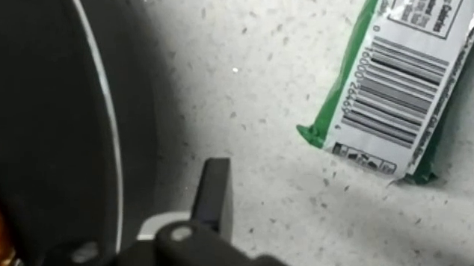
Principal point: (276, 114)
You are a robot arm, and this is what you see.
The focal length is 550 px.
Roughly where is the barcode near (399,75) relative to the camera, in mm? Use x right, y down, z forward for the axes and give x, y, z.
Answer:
40, -13, 175
